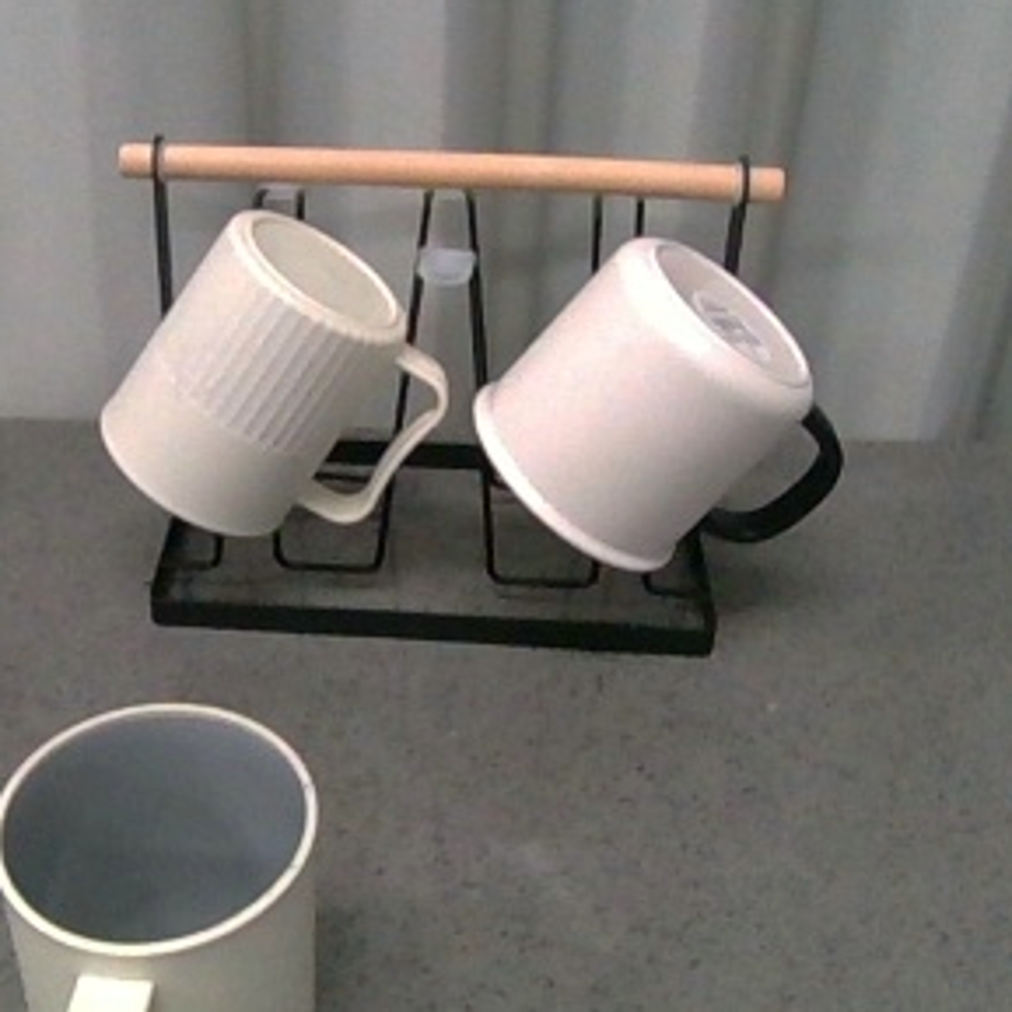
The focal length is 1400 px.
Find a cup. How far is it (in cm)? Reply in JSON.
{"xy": [159, 828], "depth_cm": 40.3}
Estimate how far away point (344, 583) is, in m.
0.582
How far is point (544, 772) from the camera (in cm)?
49.2
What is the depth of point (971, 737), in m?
0.509
